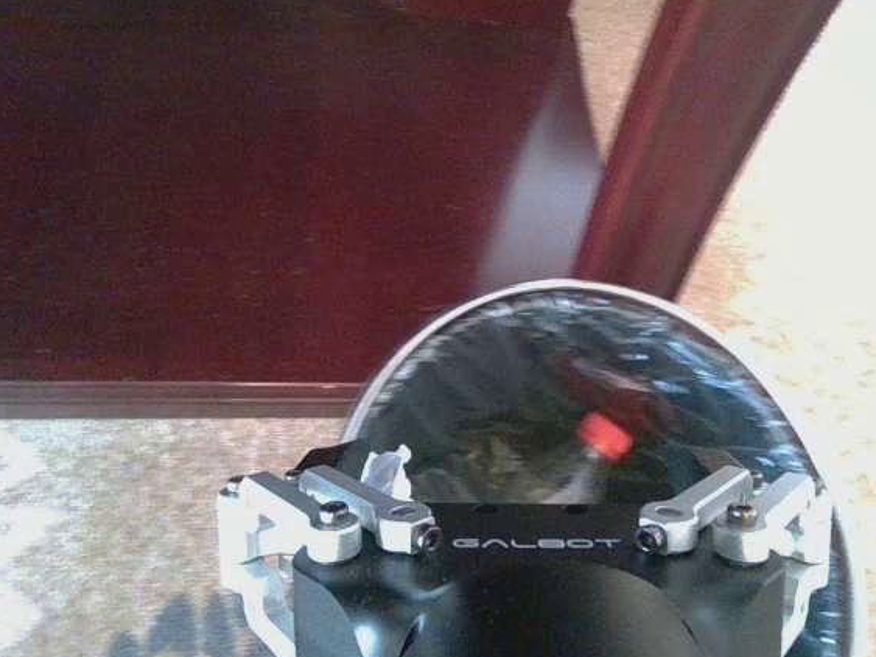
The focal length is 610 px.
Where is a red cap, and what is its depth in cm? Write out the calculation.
Pixel: (606, 433)
Opposite edges: (583, 418), (625, 453)
Size in pixels = √((625 - 583)² + (453 - 418)²) = 55 px
Physical size ≈ 3.7 cm
Distance = focal length × physical size / size in pixels = 610 × 3.7 / 55 = 41.0 cm
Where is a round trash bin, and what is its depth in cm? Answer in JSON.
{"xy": [462, 329], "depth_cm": 29.0}
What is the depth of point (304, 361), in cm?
46.9
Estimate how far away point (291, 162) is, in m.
0.55
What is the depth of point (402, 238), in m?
0.53
